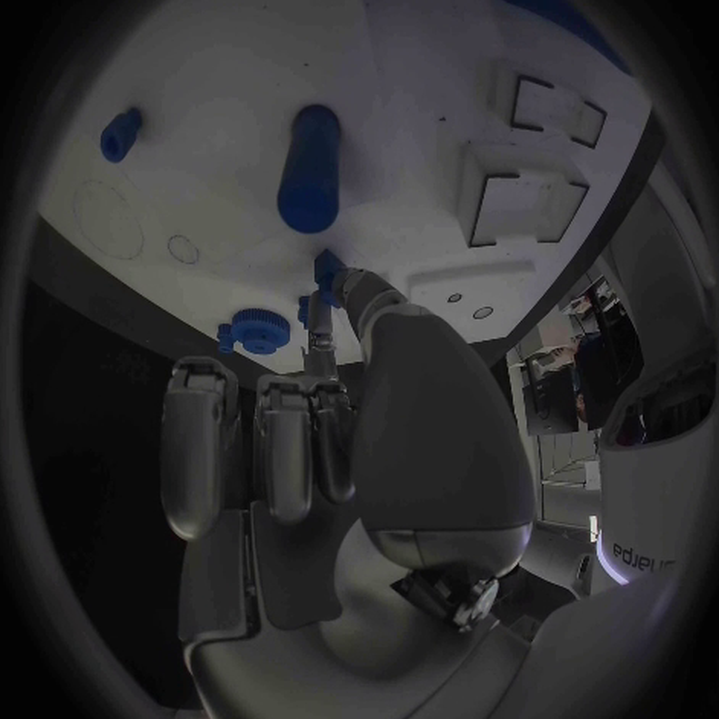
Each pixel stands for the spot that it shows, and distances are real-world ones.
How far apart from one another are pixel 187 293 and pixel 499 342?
422 millimetres

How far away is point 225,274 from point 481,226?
0.172 meters

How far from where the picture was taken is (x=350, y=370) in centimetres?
36.7

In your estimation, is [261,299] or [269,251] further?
[261,299]

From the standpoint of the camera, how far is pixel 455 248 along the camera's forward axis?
0.128 meters

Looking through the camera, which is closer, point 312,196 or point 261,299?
point 312,196

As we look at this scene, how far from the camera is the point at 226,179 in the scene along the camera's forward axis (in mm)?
62

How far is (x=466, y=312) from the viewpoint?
19.0cm

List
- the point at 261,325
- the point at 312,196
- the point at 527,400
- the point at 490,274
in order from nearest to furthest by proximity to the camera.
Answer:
the point at 312,196 → the point at 490,274 → the point at 261,325 → the point at 527,400

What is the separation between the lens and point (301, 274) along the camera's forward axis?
0.468ft

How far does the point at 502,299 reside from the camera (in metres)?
0.173

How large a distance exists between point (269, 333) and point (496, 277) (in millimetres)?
209

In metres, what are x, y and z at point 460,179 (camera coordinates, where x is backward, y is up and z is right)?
(-0.084, 0.076, 0.053)

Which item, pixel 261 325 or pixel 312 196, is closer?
pixel 312 196

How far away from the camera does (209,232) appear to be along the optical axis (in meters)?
0.082

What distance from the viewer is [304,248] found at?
12.2 centimetres

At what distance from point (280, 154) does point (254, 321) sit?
0.432 ft

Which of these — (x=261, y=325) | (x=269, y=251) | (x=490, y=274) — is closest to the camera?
(x=269, y=251)

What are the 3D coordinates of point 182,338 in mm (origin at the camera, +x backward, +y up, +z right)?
(-206, 22, -230)

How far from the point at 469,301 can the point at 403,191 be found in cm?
11.7

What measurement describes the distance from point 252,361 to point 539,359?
184.1cm

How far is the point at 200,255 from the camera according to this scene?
10.8 cm

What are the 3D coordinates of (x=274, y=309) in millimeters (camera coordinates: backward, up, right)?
(-178, 37, -79)
